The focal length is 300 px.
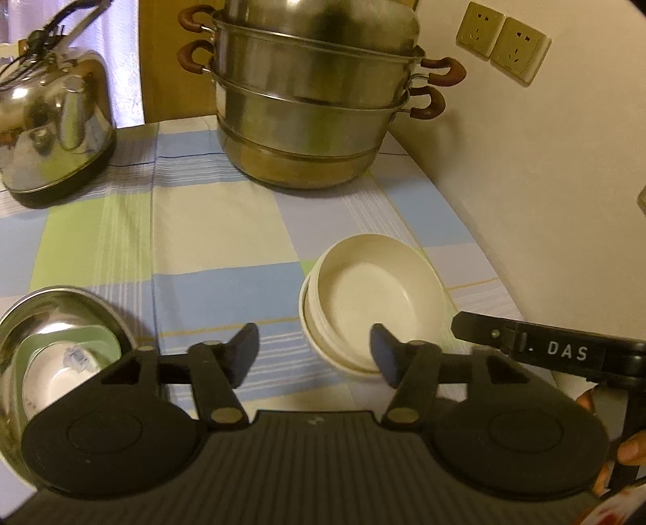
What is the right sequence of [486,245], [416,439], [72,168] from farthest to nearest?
[486,245], [72,168], [416,439]

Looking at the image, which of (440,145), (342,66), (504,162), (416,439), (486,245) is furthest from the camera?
(440,145)

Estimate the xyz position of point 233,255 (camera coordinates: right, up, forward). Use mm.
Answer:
(-94, 2, 338)

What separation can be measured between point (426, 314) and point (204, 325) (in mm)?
214

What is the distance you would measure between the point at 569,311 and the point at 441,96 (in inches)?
13.88

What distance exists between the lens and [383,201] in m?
0.45

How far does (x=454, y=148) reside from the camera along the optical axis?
463mm

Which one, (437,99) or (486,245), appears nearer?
(437,99)

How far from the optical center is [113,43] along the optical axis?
0.81 meters

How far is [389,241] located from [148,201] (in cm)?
31.4

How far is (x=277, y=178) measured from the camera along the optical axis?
1.253 feet

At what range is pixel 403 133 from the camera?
1.886 feet

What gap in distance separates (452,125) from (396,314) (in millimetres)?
369

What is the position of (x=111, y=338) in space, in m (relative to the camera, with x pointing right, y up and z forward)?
(-0.197, -0.079, 0.234)

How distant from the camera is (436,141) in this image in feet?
1.63

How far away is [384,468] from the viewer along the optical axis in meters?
0.04

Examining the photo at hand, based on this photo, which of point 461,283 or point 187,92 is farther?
point 187,92

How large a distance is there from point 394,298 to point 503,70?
38.0cm

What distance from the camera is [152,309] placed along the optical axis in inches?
10.90

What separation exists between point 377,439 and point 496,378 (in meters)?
0.05

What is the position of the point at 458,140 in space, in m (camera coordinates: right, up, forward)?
(0.245, 0.200, 0.450)

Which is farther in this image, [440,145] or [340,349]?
[440,145]

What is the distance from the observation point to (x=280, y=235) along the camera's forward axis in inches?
14.53
